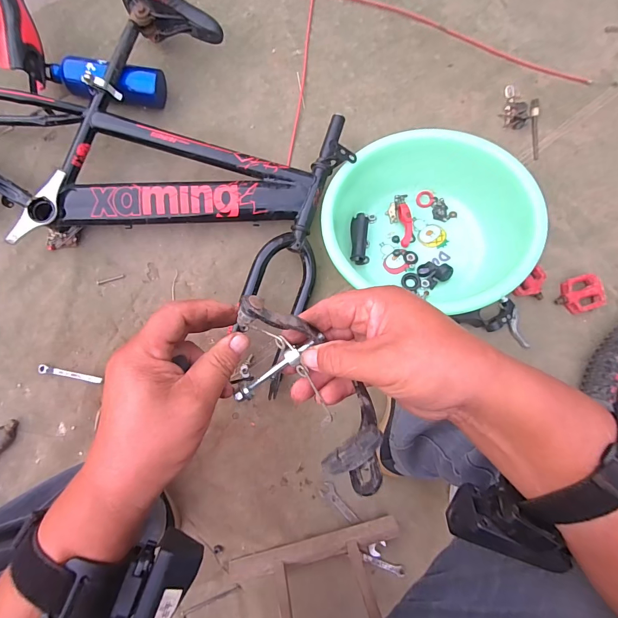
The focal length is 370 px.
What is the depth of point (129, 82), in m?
0.691
